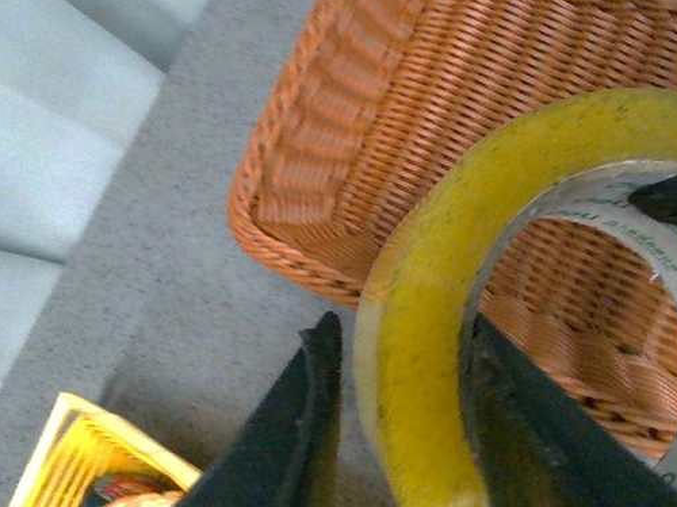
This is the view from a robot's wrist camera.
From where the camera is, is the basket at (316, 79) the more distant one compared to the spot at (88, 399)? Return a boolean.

false

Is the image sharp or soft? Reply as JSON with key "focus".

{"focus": "soft"}

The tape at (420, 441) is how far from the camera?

89mm

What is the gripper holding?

A roll of yellow tape

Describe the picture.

A black gripper holds a roll of yellow tape over a grey speckled surface, with an orange-brown woven basket behind it and part of a yellow basket at the lower left.

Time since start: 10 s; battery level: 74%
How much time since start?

10 s

